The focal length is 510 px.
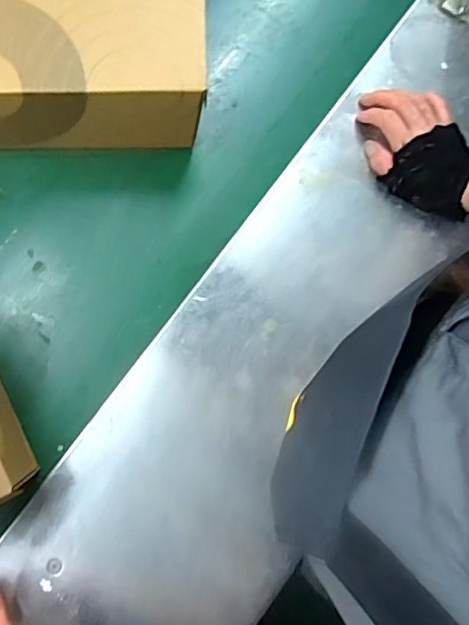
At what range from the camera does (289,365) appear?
0.532 meters

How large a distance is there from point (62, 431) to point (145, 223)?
23.7cm

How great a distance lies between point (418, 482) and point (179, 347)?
0.299 meters

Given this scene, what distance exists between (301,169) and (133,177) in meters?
0.178

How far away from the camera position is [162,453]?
0.487 m

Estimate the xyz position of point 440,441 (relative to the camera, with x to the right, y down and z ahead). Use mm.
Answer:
(86, 57, 247)

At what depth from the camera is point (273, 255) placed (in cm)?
53.5

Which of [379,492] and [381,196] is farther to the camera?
[381,196]

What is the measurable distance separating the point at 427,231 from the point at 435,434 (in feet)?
1.193

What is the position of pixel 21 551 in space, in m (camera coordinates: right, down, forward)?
(-0.205, 0.226, 0.451)

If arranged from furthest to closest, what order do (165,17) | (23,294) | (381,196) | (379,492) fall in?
(381,196), (23,294), (165,17), (379,492)

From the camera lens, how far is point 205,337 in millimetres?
517

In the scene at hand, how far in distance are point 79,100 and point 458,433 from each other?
404 millimetres

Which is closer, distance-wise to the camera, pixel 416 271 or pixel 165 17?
pixel 165 17

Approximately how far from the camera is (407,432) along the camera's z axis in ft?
0.881

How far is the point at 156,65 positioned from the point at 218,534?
433 mm

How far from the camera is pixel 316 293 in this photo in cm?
54.3

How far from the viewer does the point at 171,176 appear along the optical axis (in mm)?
553

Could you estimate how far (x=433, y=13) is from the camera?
0.621 m

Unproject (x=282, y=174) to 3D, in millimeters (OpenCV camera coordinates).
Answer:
(42, -146, 553)

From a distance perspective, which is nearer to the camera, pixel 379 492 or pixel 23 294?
pixel 379 492

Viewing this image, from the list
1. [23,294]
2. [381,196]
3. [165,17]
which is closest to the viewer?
[165,17]

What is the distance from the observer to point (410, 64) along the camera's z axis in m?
0.603
